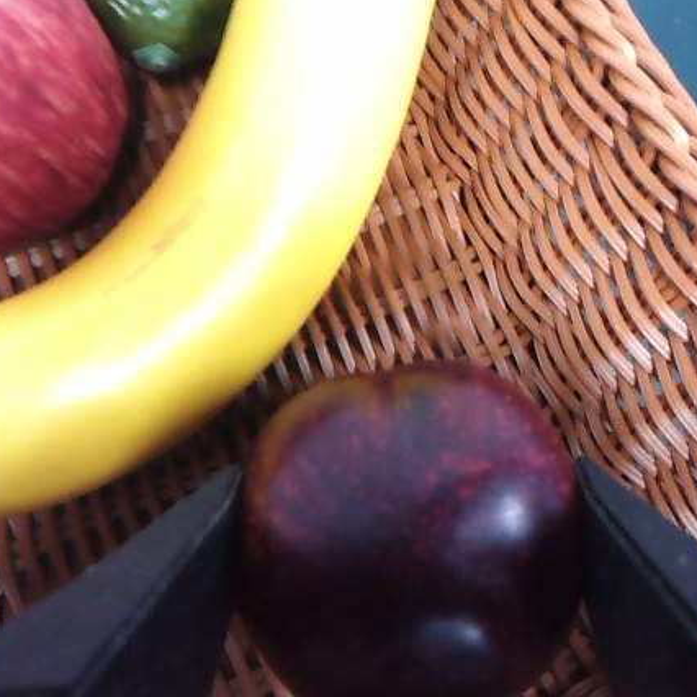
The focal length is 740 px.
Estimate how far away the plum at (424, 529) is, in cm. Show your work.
Actual span ≈ 4.7 cm
Endpoints: (242, 529), (580, 529)
Span in the image = 580 − 242 = 338 px
Depth = focal length × actual span / span in the image = 740 × 4.7 / 338 = 10.3 cm
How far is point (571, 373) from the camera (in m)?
0.176
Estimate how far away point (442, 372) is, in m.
0.114
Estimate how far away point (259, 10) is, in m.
0.146
